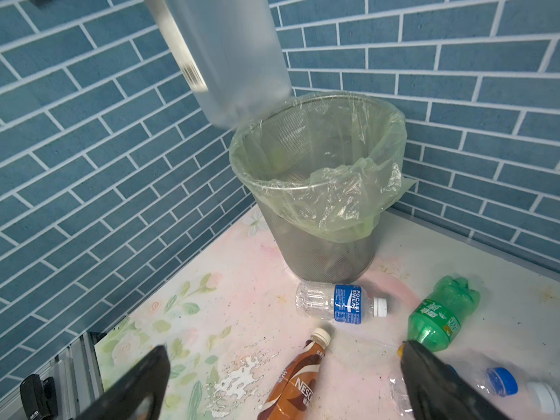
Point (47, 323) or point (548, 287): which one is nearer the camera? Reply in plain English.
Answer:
That would be point (548, 287).
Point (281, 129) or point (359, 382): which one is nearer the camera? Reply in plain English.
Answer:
That would be point (359, 382).
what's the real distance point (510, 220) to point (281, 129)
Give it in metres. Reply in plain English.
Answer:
Estimated: 0.465 meters.
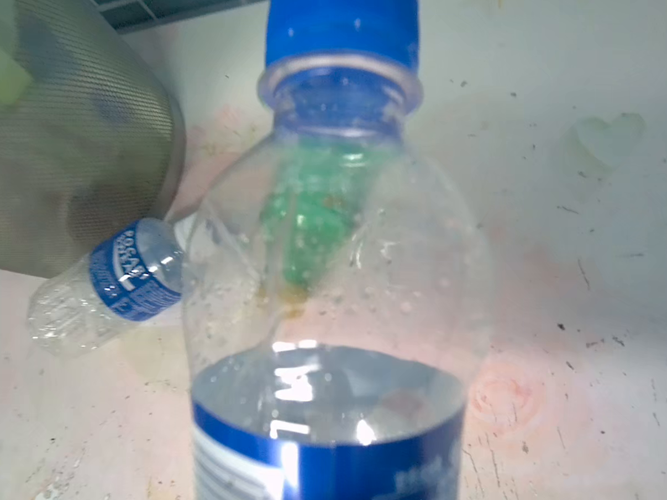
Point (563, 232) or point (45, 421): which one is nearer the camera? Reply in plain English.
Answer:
That would be point (563, 232).
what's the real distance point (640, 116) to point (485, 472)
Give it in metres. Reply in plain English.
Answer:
Estimated: 0.215 meters.
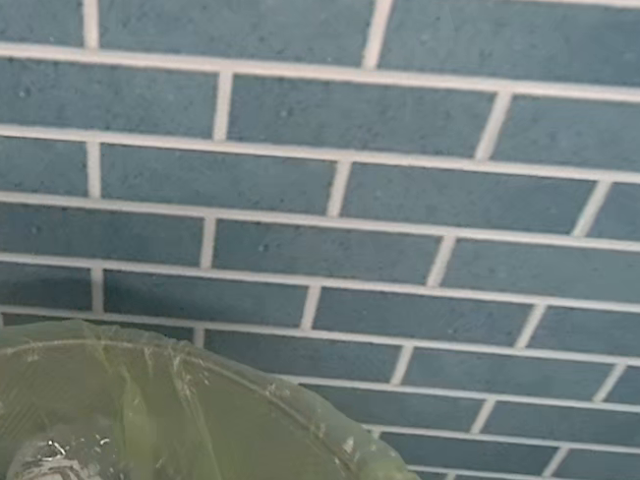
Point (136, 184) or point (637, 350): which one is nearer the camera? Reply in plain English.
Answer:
That would be point (136, 184).
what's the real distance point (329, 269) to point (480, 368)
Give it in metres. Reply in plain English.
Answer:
Estimated: 0.126 meters.
